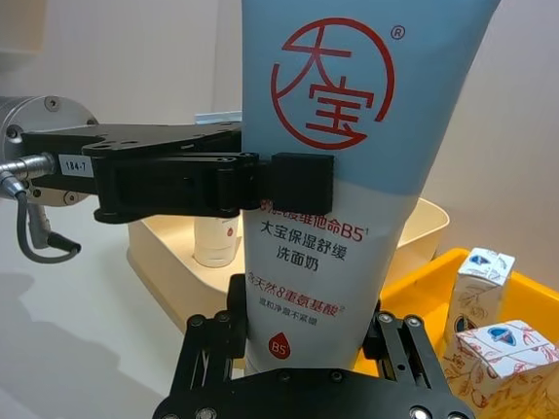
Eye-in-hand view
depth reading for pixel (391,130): 0.108m
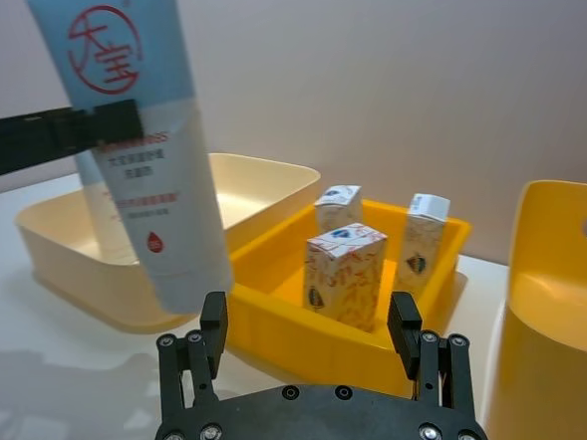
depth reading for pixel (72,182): 0.774m
